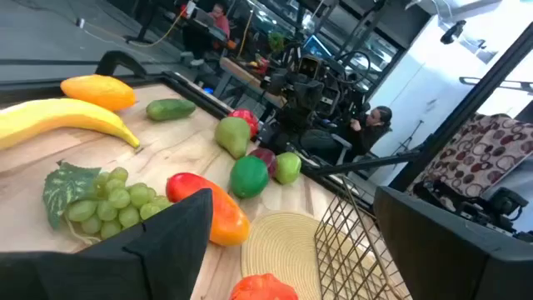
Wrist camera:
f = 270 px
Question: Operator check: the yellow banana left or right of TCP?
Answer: left

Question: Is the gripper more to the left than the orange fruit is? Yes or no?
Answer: no

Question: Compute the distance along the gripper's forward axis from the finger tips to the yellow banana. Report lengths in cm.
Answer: 19.4 cm

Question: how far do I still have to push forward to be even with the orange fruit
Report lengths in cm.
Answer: 32.8 cm

